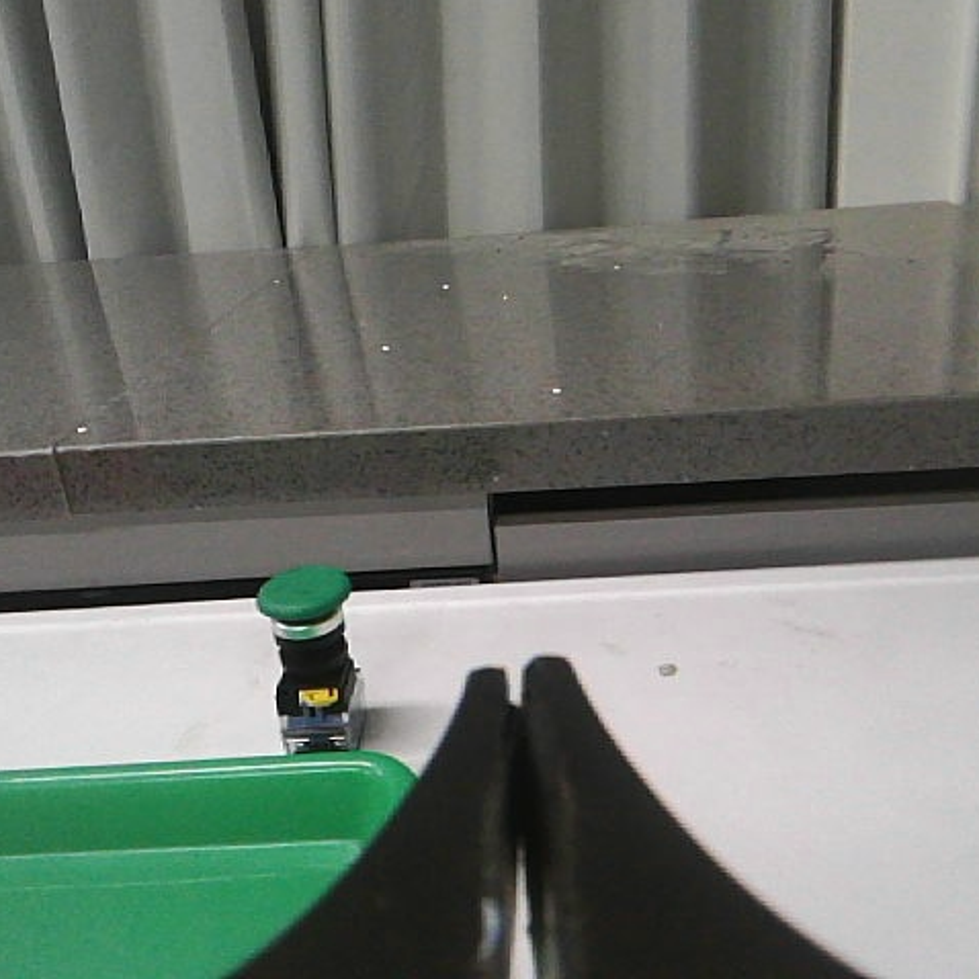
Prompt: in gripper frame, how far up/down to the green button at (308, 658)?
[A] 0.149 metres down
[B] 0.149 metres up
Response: A

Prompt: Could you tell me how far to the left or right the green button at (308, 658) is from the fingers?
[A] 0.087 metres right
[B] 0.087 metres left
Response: B

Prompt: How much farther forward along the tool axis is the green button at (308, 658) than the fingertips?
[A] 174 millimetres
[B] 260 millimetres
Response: B

